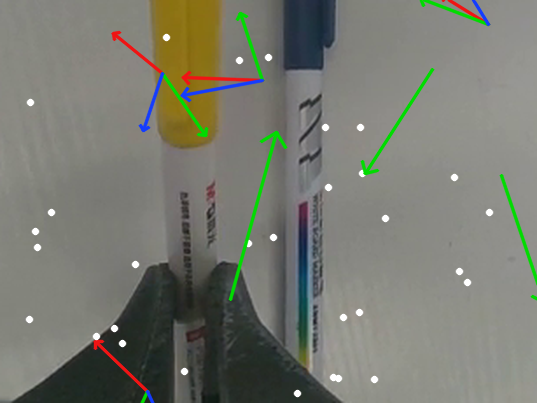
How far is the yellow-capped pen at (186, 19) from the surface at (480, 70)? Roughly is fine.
approx. 133 millimetres
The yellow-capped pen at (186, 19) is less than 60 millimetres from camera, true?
no
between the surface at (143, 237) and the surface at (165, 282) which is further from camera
the surface at (143, 237)
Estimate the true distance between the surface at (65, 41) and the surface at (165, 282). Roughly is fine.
approx. 77 millimetres
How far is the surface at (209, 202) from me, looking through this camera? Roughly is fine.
approx. 127 millimetres
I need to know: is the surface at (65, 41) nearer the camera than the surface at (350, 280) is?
yes
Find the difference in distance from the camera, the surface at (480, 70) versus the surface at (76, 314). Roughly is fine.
approx. 29 millimetres
